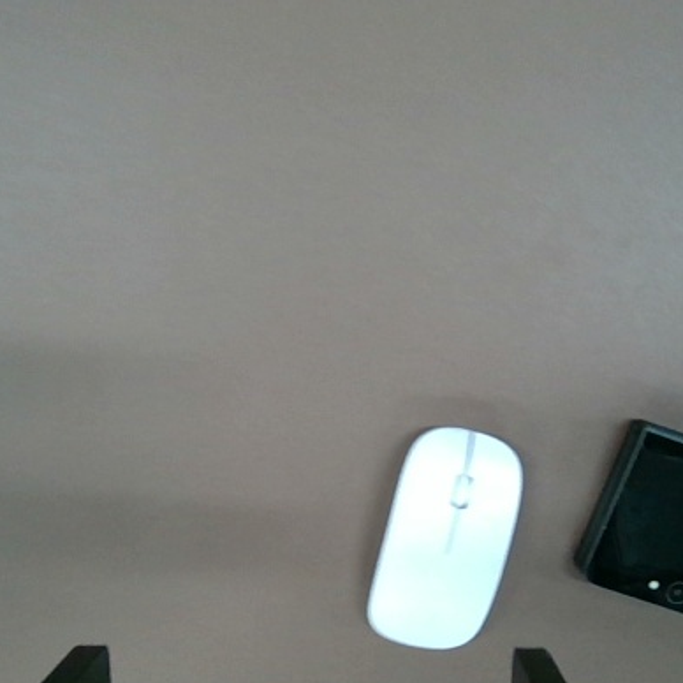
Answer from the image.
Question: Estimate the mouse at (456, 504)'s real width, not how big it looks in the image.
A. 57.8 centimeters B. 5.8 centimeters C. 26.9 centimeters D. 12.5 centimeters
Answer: B

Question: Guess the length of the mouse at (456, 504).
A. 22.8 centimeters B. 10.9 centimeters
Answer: B

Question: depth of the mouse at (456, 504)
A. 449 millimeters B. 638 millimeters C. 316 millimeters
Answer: C

